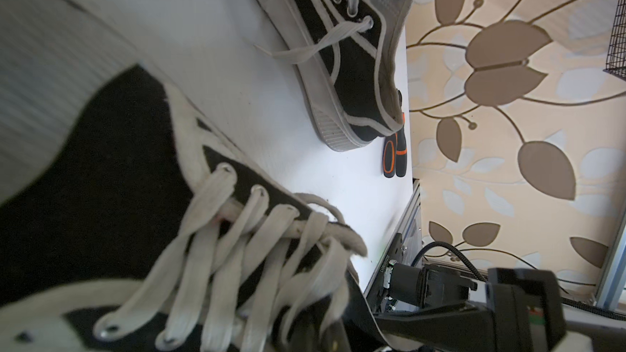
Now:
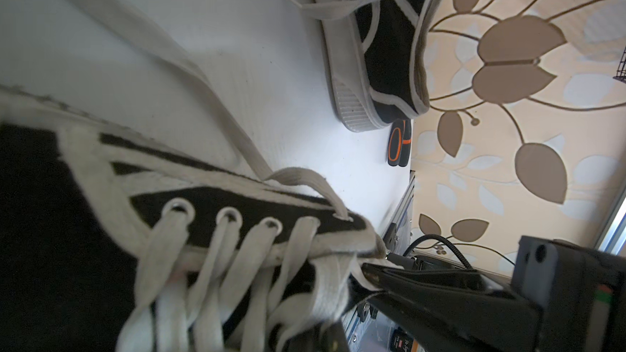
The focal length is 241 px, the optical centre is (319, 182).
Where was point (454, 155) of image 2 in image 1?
[455, 160]
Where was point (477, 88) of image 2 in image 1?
[470, 93]
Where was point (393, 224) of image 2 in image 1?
[399, 234]
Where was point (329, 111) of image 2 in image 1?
[313, 136]
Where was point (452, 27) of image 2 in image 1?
[438, 39]
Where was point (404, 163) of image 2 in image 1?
[402, 174]
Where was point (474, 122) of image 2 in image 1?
[472, 126]
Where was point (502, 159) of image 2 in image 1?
[505, 160]
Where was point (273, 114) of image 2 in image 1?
[255, 147]
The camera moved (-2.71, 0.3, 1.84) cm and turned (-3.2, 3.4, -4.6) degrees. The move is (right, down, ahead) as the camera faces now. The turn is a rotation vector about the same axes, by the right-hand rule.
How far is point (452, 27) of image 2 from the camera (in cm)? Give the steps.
Same point in image 1: (438, 39)
Lens distortion: small, but non-square pixels can throw off triangulation
Depth ~ 50.5 cm
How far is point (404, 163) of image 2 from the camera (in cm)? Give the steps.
Same point in image 1: (402, 174)
Lens distortion: small
Without the rotation = (402, 174) rotated by (3.2, -3.4, 4.6) degrees = (387, 167)
Disparity in x = 387 - 404 = -17 px
Pixels from centre = 387 - 319 = 68 px
Depth = (focal length * move right - pixels from centre * move ahead) / disparity = (241 * (-2.71) - 68 * 1.84) / (-17) = (-653.11 - 125.12) / (-17) = -778.23 / (-17) = 45.8 cm
